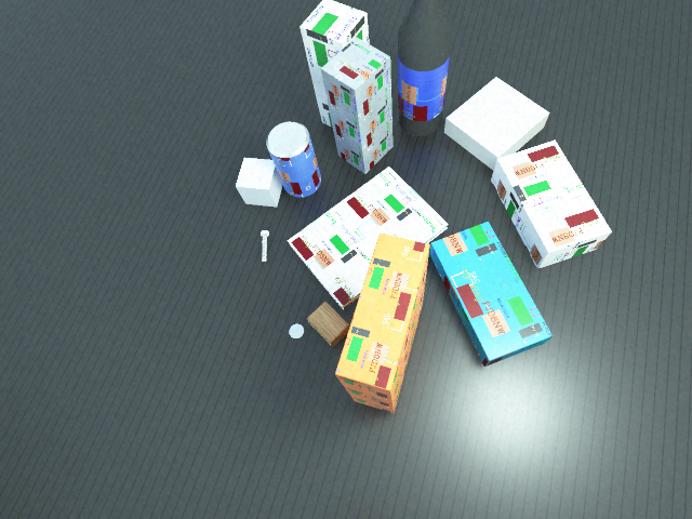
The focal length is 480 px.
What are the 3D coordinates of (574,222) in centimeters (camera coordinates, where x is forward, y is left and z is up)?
(67.0, -32.2, 5.3)

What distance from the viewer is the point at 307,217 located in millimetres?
789

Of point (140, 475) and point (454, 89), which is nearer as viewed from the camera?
point (140, 475)

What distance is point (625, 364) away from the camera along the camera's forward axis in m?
0.645

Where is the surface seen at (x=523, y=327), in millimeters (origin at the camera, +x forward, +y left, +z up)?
(638, -239, -91)

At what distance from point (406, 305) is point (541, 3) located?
76.5 cm

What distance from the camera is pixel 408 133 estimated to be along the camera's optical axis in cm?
83.4

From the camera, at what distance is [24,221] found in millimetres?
850

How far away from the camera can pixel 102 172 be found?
874mm

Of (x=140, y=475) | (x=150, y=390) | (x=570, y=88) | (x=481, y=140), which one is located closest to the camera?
(x=140, y=475)

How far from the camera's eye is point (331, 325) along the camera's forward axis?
2.236 ft

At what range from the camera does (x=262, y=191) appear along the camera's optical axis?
76.4 centimetres

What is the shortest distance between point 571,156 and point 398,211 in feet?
0.992

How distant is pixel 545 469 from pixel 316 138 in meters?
0.624

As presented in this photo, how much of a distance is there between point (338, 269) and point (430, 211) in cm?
17.3

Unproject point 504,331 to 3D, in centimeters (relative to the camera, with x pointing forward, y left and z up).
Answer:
(63.8, -21.3, -9.7)

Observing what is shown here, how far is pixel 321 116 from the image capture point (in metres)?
0.846

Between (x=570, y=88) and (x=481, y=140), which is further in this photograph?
(x=570, y=88)

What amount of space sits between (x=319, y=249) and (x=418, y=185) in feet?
0.656

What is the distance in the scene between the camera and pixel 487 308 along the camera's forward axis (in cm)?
65.3

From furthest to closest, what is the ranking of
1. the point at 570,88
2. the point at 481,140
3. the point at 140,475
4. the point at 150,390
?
1. the point at 570,88
2. the point at 481,140
3. the point at 150,390
4. the point at 140,475

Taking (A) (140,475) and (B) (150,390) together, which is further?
(B) (150,390)

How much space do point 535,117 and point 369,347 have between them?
0.521m
